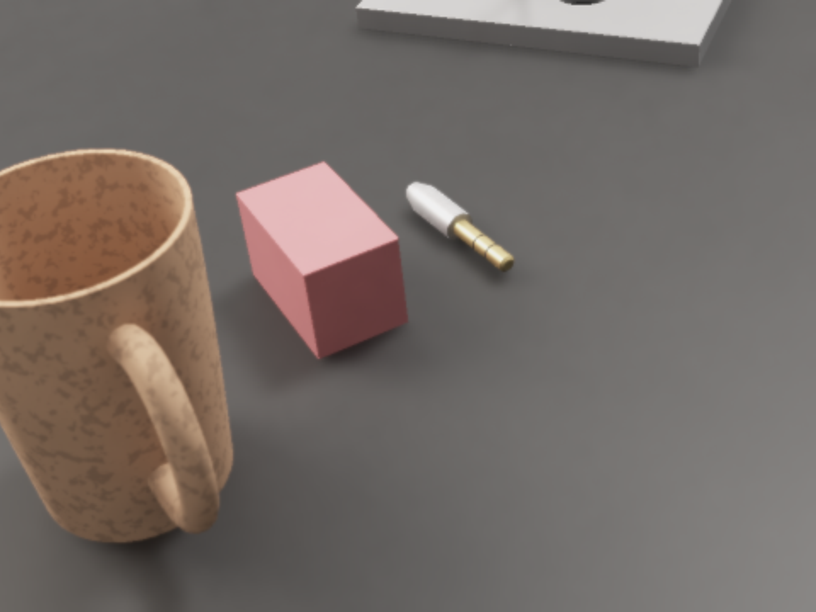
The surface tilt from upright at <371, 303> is 0°.
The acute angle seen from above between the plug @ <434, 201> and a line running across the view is 57°.
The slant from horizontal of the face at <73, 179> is 88°.
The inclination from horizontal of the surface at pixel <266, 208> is 0°.
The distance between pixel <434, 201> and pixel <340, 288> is 74 mm.
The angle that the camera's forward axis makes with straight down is 51°.
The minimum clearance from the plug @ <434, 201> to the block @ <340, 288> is 31 mm.
